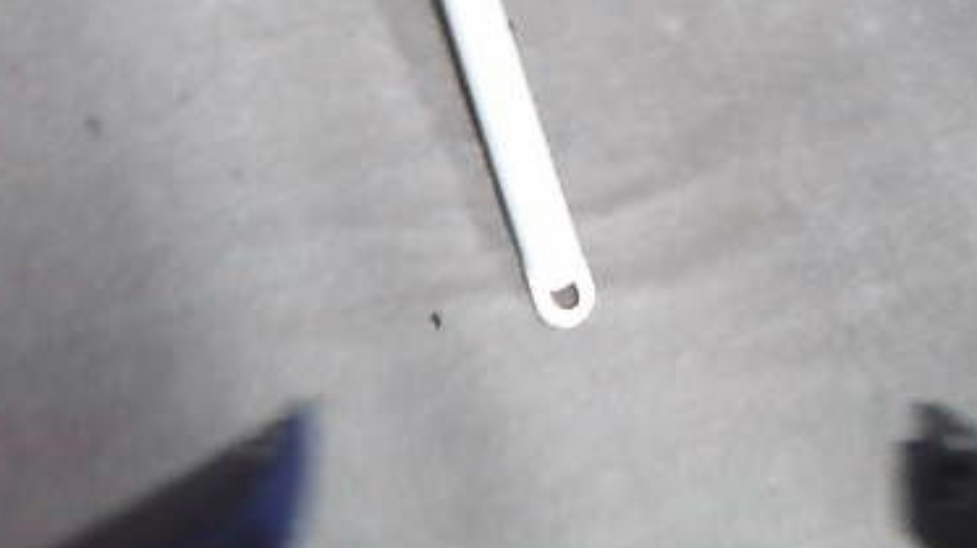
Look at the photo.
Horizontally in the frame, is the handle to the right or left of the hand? left
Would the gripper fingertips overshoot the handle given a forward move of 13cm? no
